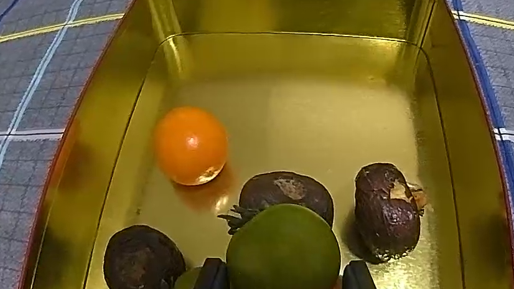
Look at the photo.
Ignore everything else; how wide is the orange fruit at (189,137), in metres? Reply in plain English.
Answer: The breadth of the orange fruit at (189,137) is about 0.034 meters.
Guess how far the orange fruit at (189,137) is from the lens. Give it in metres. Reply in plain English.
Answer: As far as I can tell, the orange fruit at (189,137) is 0.163 meters from the camera.
